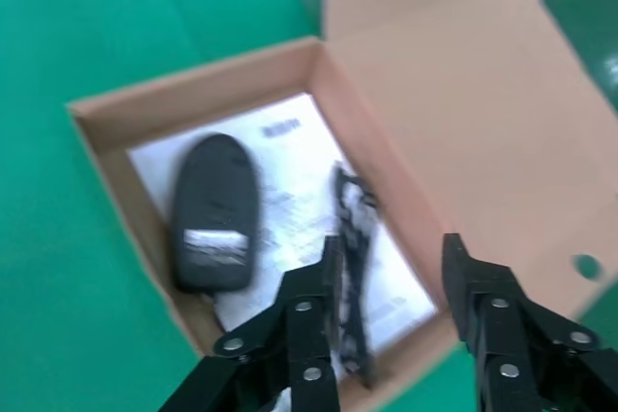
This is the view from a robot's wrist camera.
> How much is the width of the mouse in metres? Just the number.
0.056
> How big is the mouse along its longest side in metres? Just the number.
0.113
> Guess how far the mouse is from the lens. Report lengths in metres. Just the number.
0.284
